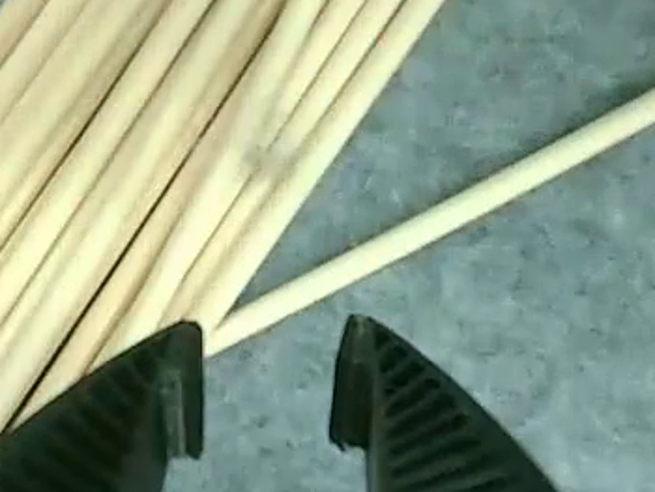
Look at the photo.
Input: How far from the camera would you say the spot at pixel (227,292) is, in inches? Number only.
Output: 6.5
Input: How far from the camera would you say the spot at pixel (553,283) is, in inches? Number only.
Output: 7.0
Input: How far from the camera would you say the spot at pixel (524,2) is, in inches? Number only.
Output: 6.7
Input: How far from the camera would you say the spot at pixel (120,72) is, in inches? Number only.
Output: 6.3
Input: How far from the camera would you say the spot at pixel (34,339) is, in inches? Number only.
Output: 6.3
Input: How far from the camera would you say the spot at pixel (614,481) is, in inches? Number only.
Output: 7.4
